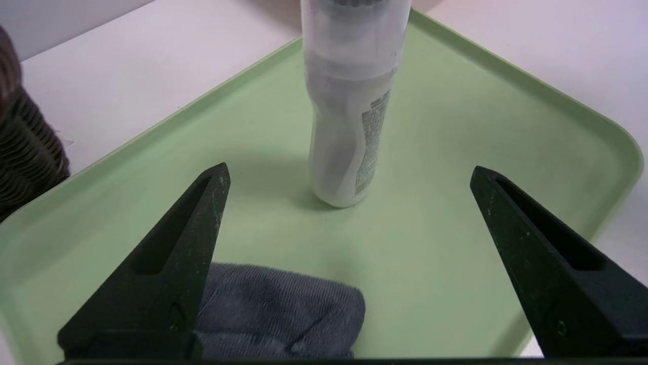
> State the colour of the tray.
The tray is light green.
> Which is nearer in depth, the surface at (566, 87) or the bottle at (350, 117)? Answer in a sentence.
Pretty sure it's the bottle at (350, 117).
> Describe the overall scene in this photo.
A gripper with two dark jaws is positioned over a green tray on a pale surface. A whitish translucent bottle stands on the tray, and a folded dark grey cloth lies near the bottom edge. Part of a dark ribbed object shows at the left.
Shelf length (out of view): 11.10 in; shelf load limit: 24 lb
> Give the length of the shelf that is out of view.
11.10 in
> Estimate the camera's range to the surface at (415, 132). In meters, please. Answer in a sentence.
The depth is 0.256 metres.
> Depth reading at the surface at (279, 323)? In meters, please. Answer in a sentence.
The camera is 0.143 metres from the surface at (279, 323).
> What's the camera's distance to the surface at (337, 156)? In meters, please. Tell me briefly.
0.172 metres, roughly.
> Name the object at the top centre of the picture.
A translucent bottle
